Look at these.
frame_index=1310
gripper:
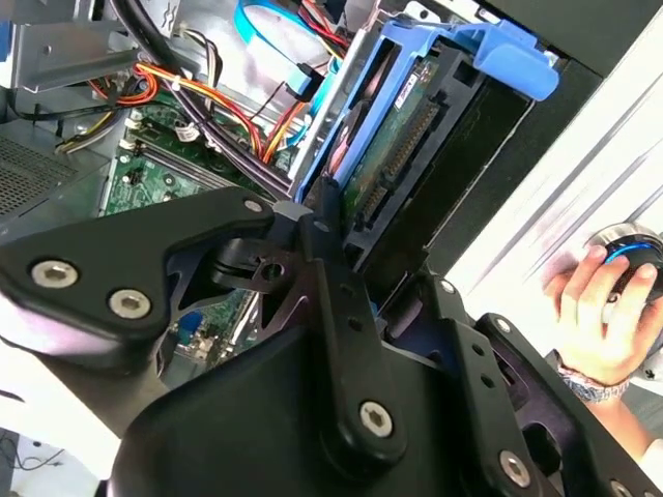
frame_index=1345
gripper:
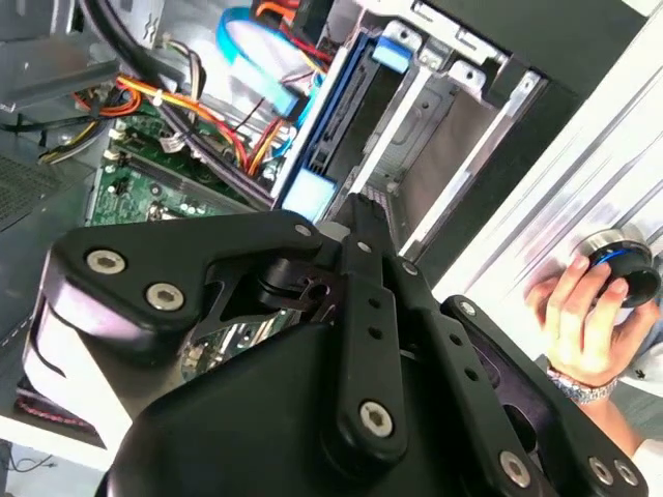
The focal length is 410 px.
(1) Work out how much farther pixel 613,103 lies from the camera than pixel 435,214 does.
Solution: 4.9 in.
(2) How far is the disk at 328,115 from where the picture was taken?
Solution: 8.3 in.
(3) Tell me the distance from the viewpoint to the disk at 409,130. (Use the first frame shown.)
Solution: 4.4 in.
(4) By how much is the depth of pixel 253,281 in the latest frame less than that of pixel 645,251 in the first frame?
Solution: 10.3 in.
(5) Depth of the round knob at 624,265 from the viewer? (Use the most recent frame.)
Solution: 14.6 in.
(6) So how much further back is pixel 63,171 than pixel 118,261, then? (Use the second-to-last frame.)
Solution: 10.7 in.
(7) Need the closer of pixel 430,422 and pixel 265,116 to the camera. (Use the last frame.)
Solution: Pixel 430,422.
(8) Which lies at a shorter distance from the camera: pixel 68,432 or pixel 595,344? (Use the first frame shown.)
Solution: Pixel 68,432.
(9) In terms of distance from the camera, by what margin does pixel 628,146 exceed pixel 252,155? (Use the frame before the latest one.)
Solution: 2.2 in.
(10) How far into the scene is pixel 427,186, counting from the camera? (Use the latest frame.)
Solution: 12.0 in.
